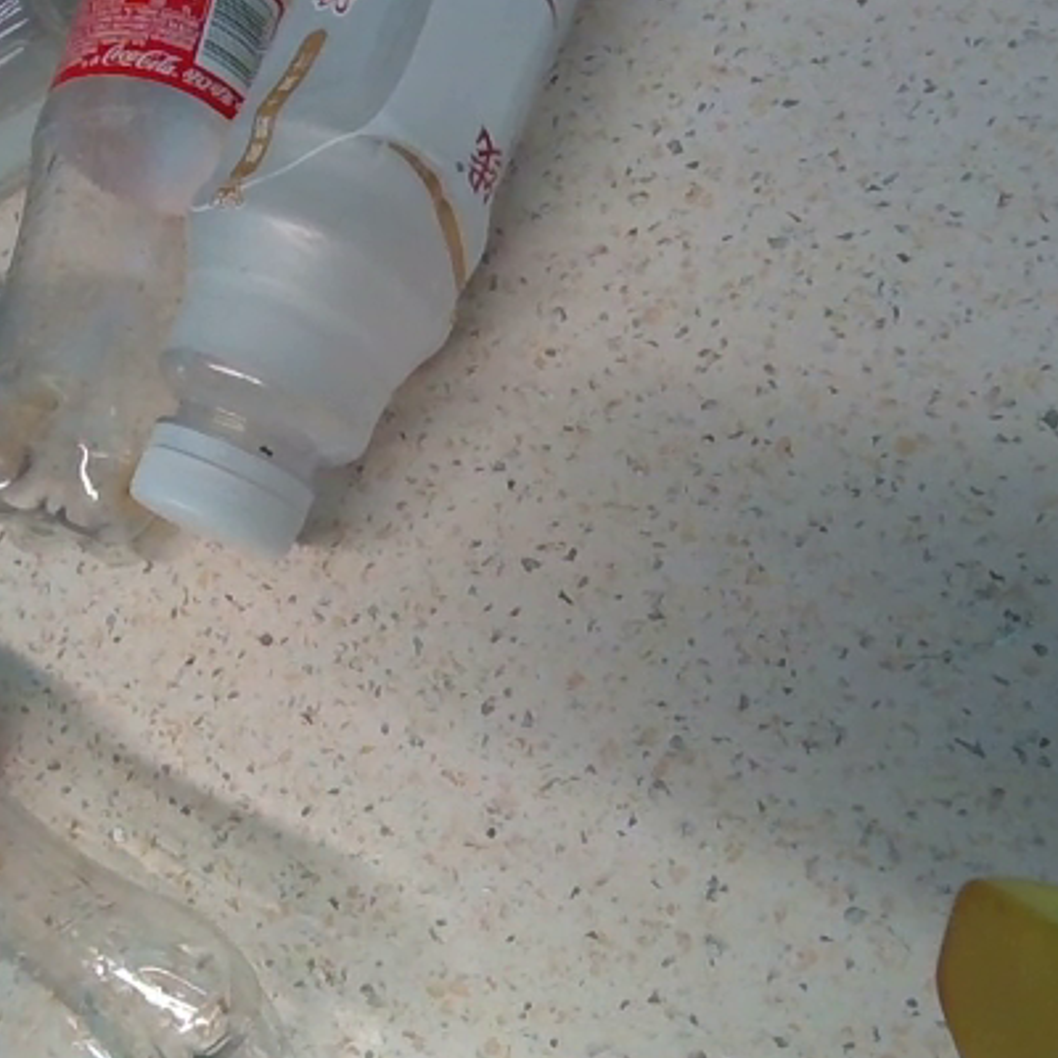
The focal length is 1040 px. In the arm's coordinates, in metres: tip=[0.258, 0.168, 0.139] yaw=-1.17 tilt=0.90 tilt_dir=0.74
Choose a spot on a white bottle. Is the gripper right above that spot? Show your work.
White bottle: at (337, 236)
Going straight down, the gripper lands at: (674, 949)
Offset right in the image ≈ -0.047 m
Offset up in the image ≈ 0.141 m
Image right, in the arm's axes = (cos(yaw), sin(yaw)) = (cos(-1.17), sin(-1.17)) = (0.390, -0.921)
Image up, in the arm's axes = (-sin(yaw), cos(yaw)) = (0.921, 0.390)
Move = offset right × image right + offset up × image up = -0.047 × (0.390, -0.921) + 0.141 × (0.921, 0.390) = (0.112, 0.098) m
Goal = tip + move = (0.258, 0.168) + (0.112, 0.098) = (0.370, 0.266) m
Distance to move = √(0.112² + 0.098²) = 0.149 m
Lined up (within 0.02 m)? 0.149 ≥ 0.02, so no
